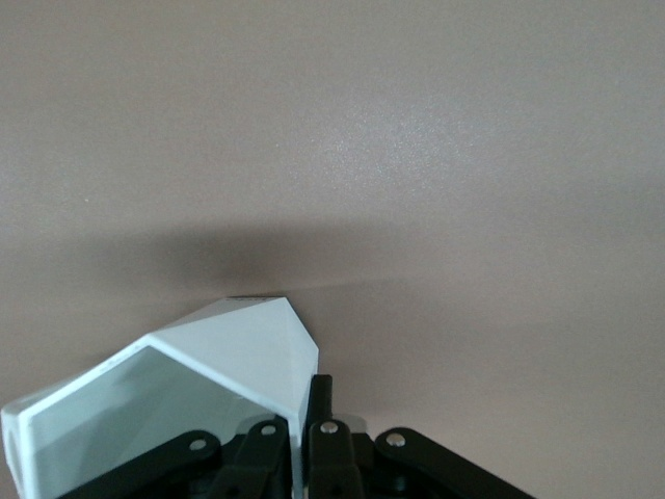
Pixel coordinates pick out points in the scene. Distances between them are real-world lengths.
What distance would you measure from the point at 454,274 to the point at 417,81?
98 mm

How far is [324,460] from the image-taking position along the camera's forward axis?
0.323ft

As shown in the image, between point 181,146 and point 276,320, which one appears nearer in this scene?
point 276,320

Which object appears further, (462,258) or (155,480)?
(462,258)

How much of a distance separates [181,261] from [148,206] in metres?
0.032

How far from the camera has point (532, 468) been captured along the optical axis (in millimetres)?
223

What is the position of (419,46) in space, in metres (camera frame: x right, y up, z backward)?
(0.041, 0.099, -0.193)

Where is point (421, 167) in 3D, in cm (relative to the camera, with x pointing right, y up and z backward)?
(4.3, 4.2, -20.1)

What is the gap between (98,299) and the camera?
0.208 metres

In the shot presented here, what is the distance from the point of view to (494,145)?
19.9 centimetres

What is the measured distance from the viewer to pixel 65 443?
0.135 metres

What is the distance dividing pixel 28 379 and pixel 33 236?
0.078 m

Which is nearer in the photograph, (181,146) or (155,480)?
(155,480)

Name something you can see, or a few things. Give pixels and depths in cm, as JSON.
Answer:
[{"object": "cup", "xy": [208, 374], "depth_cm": 12.2}]

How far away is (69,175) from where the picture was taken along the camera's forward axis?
19.9 cm

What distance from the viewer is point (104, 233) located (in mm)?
203

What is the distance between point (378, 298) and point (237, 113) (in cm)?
11.6

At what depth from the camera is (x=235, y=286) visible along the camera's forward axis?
208mm
